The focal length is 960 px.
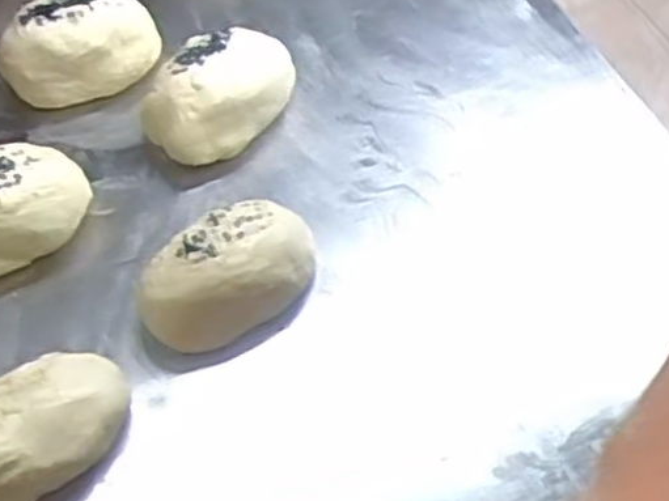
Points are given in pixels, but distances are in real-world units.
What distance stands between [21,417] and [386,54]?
0.294 metres

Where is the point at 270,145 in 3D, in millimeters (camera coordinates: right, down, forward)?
(-36, -58, 537)

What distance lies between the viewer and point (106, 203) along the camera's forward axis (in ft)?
1.730

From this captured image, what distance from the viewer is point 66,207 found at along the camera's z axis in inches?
19.43

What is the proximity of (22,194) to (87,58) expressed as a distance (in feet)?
0.333

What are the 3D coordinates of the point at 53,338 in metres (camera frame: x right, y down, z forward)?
(-0.142, 0.044, 0.487)

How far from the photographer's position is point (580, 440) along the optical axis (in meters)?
0.438

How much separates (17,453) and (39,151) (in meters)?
0.169

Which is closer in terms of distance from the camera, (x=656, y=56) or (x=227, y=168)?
(x=227, y=168)

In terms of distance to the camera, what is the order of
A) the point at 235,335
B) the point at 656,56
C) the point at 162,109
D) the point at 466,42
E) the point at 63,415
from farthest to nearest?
the point at 656,56
the point at 466,42
the point at 162,109
the point at 235,335
the point at 63,415

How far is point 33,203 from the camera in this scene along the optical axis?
483 mm

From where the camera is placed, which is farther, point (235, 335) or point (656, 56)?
point (656, 56)

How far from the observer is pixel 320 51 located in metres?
0.571

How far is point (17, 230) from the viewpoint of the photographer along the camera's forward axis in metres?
0.482

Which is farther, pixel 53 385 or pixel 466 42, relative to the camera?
pixel 466 42

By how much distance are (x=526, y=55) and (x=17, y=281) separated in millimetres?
317

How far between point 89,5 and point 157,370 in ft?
0.718

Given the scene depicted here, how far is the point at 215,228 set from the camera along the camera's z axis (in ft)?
1.503

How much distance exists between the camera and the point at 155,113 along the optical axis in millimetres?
524

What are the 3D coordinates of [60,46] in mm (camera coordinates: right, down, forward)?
(-152, -114, 535)

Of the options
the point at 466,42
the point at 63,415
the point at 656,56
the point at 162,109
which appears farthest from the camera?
the point at 656,56

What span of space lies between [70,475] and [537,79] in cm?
34.9

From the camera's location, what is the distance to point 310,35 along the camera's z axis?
580mm
